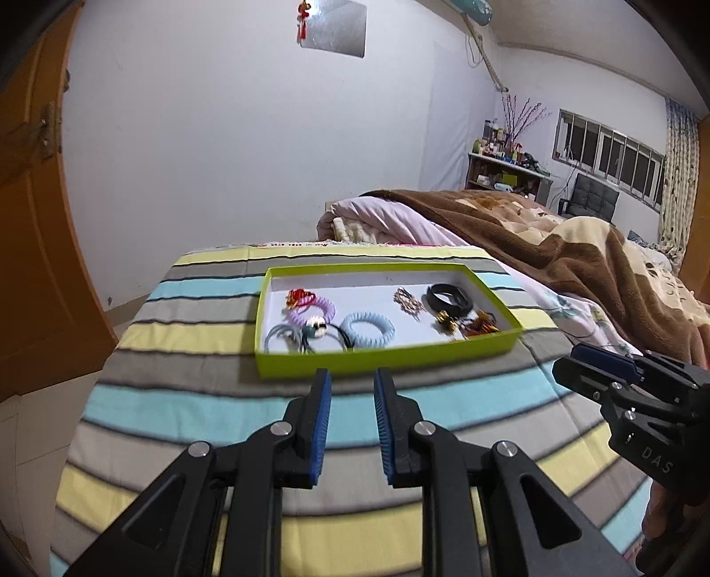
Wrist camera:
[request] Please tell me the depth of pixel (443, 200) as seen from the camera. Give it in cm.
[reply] 74
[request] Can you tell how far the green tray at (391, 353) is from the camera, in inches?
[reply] 9
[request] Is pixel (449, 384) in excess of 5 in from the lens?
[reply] yes
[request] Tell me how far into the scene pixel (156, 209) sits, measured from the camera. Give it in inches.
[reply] 35
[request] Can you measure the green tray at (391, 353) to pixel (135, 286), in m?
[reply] 1.28
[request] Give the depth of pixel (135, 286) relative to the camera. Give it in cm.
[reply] 98
